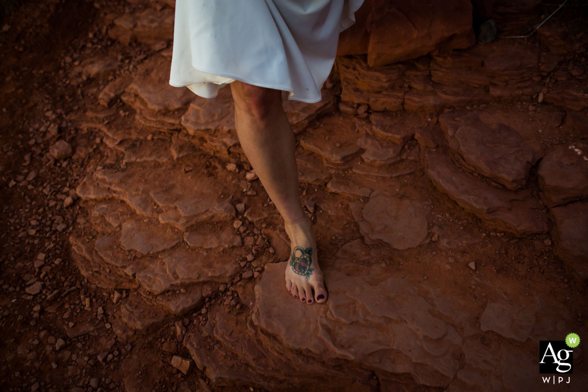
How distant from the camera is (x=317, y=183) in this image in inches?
85.5

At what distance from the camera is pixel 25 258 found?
220 centimetres

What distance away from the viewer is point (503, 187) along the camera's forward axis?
6.19ft

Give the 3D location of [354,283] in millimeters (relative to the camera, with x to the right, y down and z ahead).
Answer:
(277, 400, 1786)

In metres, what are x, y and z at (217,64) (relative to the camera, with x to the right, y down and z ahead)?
(-0.23, -0.39, 1.15)

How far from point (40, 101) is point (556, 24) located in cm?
330

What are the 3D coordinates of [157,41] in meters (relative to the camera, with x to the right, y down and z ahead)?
(-1.02, -1.15, 2.90)

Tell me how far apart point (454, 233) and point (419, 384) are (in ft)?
2.35

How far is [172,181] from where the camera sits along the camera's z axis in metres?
2.30

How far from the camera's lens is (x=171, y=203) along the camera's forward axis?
2180 millimetres

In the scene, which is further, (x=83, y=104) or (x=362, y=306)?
(x=83, y=104)

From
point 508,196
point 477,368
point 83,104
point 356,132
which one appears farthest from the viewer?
point 83,104

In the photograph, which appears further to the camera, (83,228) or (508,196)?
(83,228)

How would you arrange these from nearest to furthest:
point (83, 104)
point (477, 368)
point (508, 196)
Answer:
point (477, 368) → point (508, 196) → point (83, 104)

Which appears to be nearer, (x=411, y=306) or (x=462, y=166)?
(x=411, y=306)

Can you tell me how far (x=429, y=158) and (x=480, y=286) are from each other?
69cm

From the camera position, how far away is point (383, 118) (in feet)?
7.38

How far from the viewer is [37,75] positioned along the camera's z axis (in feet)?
9.14

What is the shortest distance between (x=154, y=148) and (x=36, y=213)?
0.79 meters

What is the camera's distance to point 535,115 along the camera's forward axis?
6.70ft

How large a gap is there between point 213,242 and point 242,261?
189 mm

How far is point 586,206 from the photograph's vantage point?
5.72 ft

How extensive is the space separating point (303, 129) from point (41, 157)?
5.71ft
